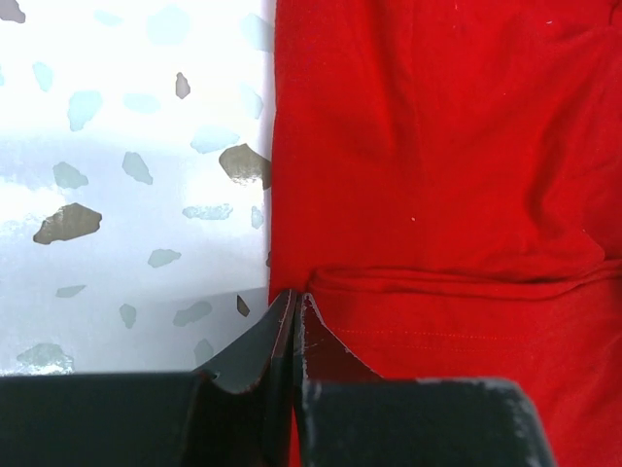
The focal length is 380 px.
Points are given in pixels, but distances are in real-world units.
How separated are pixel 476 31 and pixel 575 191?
102mm

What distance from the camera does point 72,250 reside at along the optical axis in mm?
122

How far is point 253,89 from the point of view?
0.459 feet

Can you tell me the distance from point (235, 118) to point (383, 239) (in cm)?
7.6

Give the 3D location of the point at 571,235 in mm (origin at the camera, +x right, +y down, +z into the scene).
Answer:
(132, 0, 194)

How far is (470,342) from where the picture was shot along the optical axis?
0.17 m

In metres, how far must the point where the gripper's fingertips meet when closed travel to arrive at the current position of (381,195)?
0.06

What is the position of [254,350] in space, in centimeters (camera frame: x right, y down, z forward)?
(-1.5, 2.6, 8.8)

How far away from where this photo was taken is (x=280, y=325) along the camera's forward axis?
0.10 meters

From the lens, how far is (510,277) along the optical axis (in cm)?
18.6

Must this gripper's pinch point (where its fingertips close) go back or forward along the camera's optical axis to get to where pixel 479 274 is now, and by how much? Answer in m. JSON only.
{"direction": "forward", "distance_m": 0.031}

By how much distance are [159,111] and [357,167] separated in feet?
0.25

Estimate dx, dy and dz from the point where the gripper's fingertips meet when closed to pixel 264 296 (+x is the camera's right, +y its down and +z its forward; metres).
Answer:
(-0.013, -0.001, 0.001)

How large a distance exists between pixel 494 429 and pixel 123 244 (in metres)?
0.13

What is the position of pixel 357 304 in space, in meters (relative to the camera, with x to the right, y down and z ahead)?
(0.016, 0.028, 0.156)

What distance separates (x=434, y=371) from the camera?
17.1 centimetres

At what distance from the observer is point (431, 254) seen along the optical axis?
0.17 m

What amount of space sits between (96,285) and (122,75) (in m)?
0.07

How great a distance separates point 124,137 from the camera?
0.12 m

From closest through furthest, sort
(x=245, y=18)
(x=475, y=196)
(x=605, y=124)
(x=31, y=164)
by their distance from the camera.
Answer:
(x=31, y=164) < (x=245, y=18) < (x=475, y=196) < (x=605, y=124)

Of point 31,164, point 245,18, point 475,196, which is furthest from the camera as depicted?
point 475,196

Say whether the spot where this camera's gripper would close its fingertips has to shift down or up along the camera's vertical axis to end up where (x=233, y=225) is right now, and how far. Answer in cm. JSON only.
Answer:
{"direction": "up", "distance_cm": 2.9}

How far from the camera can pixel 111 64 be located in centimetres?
12.1

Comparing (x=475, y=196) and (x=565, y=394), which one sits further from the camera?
(x=565, y=394)

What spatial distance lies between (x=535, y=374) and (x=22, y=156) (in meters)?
0.24

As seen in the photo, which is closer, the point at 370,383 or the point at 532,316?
the point at 370,383
